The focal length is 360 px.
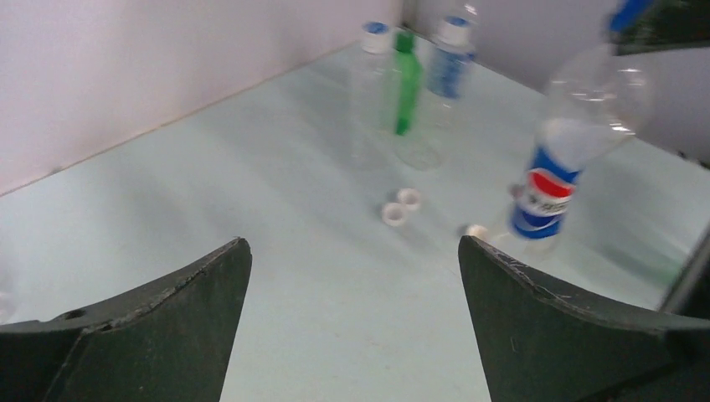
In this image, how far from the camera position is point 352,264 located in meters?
0.444

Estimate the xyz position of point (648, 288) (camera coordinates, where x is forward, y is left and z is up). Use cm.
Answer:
(42.0, -34.3, -10.2)

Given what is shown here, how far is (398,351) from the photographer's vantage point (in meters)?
0.376

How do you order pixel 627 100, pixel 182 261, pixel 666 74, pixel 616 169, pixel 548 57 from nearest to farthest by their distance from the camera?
pixel 627 100 < pixel 182 261 < pixel 616 169 < pixel 666 74 < pixel 548 57

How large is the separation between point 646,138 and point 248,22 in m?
0.757

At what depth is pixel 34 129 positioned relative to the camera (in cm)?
52.3

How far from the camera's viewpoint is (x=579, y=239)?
1.527ft

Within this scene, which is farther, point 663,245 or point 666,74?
point 666,74

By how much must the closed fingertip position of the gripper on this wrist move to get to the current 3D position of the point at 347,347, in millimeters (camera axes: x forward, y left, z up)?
(229, 9, -135)

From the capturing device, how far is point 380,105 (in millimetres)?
461

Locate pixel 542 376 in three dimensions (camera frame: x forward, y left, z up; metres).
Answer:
(0.081, -0.042, -0.039)

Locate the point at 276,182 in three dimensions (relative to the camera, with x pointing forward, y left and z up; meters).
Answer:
(0.535, 0.120, 0.028)

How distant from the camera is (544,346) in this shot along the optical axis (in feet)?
0.261

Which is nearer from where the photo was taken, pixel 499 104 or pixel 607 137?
pixel 607 137

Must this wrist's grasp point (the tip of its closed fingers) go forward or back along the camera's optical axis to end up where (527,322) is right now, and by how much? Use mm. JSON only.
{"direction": "back", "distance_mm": 62}

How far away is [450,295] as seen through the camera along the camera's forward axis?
416mm

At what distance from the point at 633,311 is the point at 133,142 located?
0.689 meters

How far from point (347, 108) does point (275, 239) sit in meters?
0.300

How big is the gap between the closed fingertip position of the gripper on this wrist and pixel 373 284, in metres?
0.288

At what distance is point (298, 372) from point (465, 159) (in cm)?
38.7

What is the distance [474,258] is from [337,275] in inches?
12.59

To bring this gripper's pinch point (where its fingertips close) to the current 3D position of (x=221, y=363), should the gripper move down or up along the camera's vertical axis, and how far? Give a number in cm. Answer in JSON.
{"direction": "down", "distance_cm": 3.6}

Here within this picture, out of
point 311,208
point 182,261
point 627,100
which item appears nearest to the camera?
point 627,100

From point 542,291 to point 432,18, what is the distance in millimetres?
917

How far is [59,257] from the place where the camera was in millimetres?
453

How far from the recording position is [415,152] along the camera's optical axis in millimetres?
574

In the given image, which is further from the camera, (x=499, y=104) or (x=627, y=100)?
(x=499, y=104)
